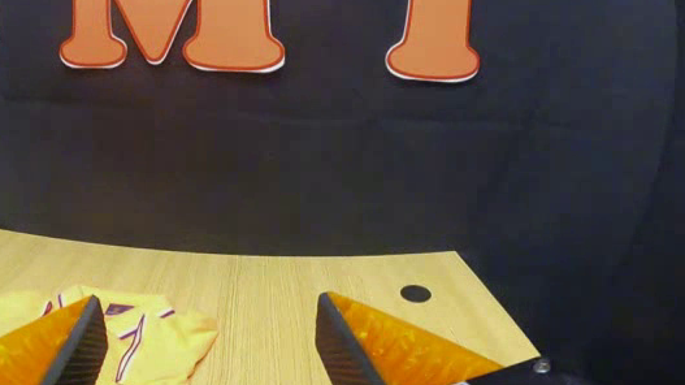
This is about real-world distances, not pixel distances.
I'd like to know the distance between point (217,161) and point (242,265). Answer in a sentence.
A string stretched from point (217,161) to point (242,265) would measure 20.8 centimeters.
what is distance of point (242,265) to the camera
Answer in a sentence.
In this image, the depth of point (242,265) is roughly 69.4 centimeters.
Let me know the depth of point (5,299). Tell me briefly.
Along the camera's viewing axis, point (5,299) is 43.4 centimeters out.
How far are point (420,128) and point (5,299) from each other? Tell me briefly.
The Euclidean distance from point (420,128) to point (5,299) measures 70.5 centimeters.
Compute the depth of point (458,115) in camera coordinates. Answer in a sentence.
Relative to the camera, point (458,115) sits at a depth of 67.6 centimeters.
